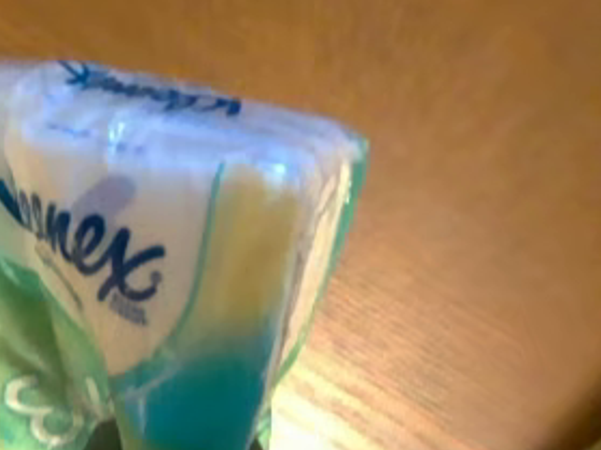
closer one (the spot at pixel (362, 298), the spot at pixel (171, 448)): the spot at pixel (171, 448)
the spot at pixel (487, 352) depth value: 25.2 cm
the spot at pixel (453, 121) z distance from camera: 21.5 cm
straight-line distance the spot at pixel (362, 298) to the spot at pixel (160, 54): 10.2 cm
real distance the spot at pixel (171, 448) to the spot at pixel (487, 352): 19.4 cm
